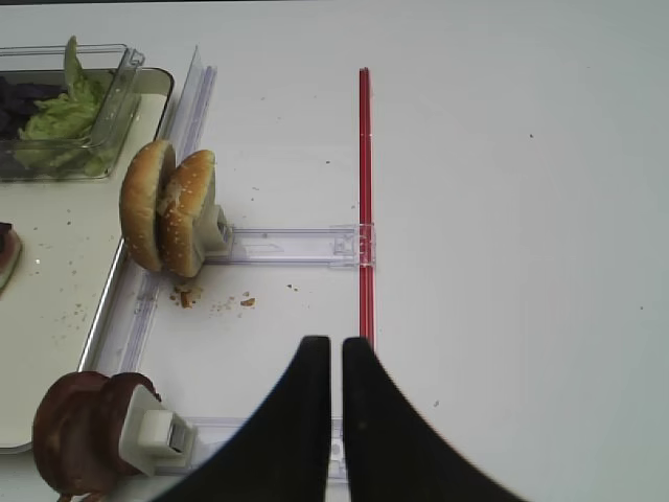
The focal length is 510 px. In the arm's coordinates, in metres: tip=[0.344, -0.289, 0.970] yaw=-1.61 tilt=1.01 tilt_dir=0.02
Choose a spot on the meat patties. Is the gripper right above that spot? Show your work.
Meat patties: pixel (72, 429)
Going straight down, the gripper lands at: (363, 496)
Offset right in the picture ≈ -0.143 m
Offset up in the picture ≈ 0.020 m
Picture right, in the arm's axes = (cos(yaw), sin(yaw)) = (cos(-1.61), sin(-1.61)) = (-0.039, -0.999)
Picture up, in the arm's axes = (-sin(yaw), cos(yaw)) = (0.999, -0.039)
Move = offset right · picture right + offset up · picture up = -0.143 · (-0.039, -0.999) + 0.020 · (0.999, -0.039) = (0.026, 0.142) m
New position = tip + move = (0.344, -0.289) + (0.026, 0.142) = (0.370, -0.147) m
Distance to move = √(0.026² + 0.142²) = 0.144 m
Lined up (within 0.02 m)? 0.144 ≥ 0.02, so no
